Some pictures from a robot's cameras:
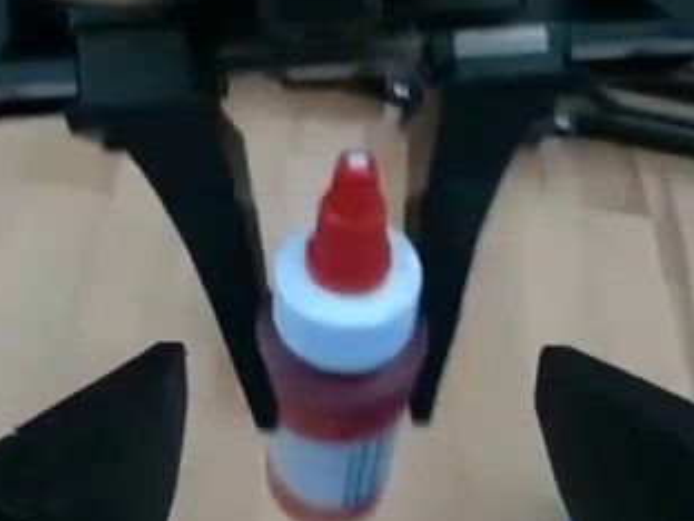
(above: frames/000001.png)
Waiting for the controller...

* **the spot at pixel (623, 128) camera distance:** 494 mm
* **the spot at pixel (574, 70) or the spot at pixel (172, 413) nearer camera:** the spot at pixel (172, 413)
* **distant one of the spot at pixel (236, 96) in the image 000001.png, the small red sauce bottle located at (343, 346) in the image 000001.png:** the spot at pixel (236, 96) in the image 000001.png
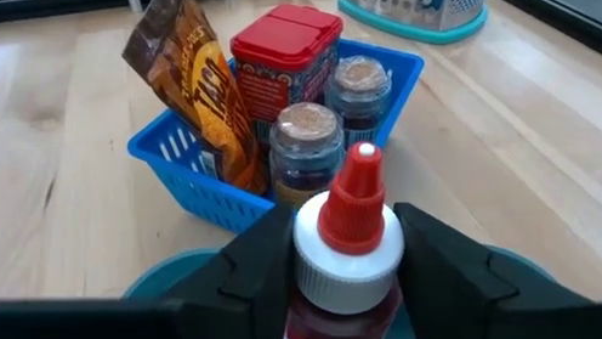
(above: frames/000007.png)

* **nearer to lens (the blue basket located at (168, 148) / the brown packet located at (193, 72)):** the brown packet
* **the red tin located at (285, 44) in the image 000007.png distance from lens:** 209 mm
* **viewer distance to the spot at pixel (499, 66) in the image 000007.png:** 353 mm
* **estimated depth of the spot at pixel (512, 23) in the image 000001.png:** 151 mm
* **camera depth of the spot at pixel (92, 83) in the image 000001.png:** 134 mm
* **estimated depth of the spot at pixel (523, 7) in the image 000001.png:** 150 mm
